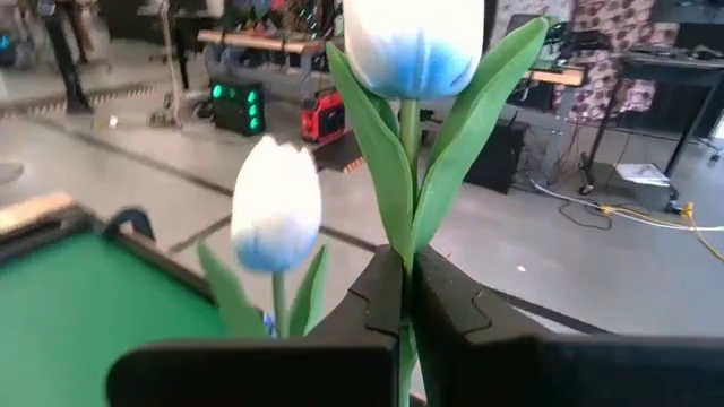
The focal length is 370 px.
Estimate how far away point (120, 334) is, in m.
0.442
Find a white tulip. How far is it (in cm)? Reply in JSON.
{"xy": [413, 45], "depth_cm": 8.8}
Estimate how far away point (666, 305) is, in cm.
169.6
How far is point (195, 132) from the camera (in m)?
3.378
